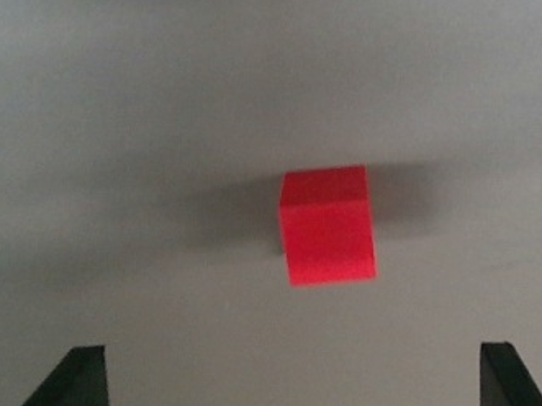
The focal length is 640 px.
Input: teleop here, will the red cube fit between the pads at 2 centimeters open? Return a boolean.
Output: false
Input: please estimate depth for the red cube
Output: 24.5 centimeters
